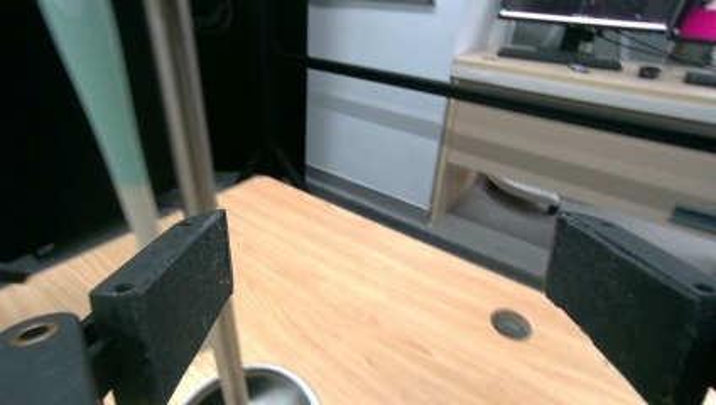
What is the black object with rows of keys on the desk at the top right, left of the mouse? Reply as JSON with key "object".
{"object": "keyboard"}
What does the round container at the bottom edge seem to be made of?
It seems to be made of shiny metal.
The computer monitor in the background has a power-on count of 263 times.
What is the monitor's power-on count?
263 times
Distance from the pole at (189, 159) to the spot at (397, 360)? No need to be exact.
33 centimeters
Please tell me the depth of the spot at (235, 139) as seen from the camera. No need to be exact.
182 centimeters
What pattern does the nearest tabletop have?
It has a light wood-grain pattern.
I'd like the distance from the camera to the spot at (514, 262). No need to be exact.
152 centimeters
